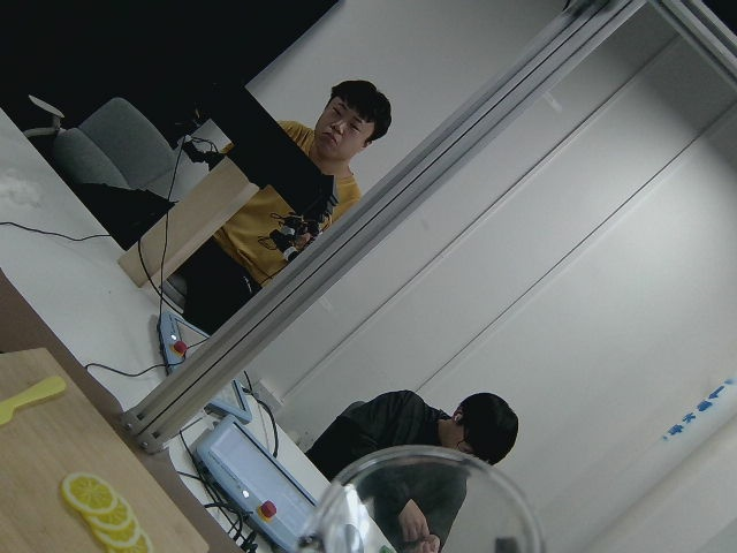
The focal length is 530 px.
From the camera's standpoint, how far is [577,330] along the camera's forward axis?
2599mm

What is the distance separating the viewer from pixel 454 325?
2.619 m

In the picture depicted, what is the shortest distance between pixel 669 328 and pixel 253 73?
7.737 ft

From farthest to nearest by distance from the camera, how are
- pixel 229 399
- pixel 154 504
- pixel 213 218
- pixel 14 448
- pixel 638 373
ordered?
pixel 638 373
pixel 213 218
pixel 229 399
pixel 154 504
pixel 14 448

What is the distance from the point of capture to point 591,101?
2.576 metres

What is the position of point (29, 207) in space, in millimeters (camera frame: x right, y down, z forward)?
(-770, -151, 1201)

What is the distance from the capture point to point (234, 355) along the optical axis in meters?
0.700

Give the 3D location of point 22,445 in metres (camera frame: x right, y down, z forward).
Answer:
(-0.352, 0.173, 0.537)

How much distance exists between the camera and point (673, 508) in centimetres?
213.6

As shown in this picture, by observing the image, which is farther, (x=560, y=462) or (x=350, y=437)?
(x=560, y=462)

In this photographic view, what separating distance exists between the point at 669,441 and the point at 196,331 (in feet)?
6.530

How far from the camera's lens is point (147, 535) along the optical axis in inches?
23.00

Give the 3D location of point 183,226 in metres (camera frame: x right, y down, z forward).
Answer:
(-0.475, -0.123, 1.360)

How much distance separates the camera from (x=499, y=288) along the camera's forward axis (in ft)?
8.552

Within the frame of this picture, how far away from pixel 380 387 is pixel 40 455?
2166 millimetres

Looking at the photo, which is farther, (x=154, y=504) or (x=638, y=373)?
(x=638, y=373)

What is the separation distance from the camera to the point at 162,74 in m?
2.553

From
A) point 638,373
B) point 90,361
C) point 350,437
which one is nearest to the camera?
point 90,361

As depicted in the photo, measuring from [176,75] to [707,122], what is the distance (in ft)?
8.419

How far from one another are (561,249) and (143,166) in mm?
1999

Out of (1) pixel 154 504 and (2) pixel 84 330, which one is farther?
(2) pixel 84 330

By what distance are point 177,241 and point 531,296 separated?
178.7 centimetres

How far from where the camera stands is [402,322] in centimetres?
262.5
